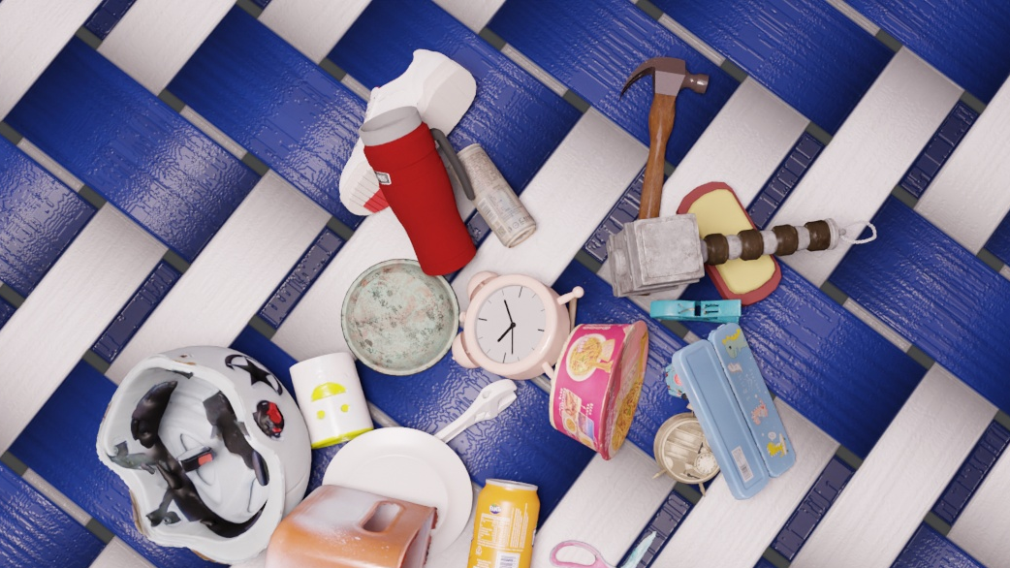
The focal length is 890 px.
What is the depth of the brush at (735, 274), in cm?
118.1
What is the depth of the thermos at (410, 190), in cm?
111.3
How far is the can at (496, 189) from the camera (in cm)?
117.3
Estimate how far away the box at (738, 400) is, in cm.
113.4
